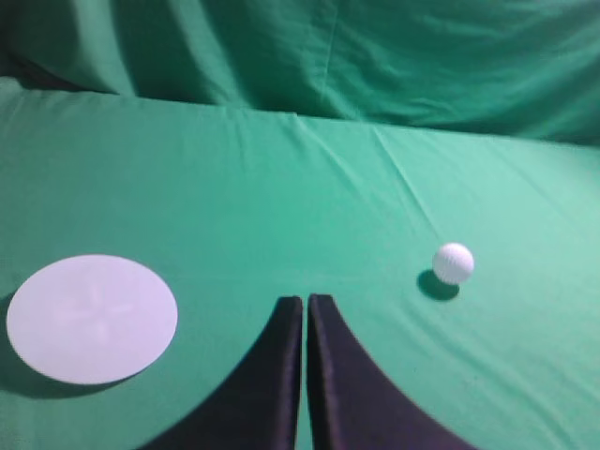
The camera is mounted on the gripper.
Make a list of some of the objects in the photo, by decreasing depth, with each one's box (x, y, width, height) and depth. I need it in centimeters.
1. white ball: [433, 243, 41, 42], 45.9 cm
2. white round plate: [7, 255, 170, 129], 35.0 cm

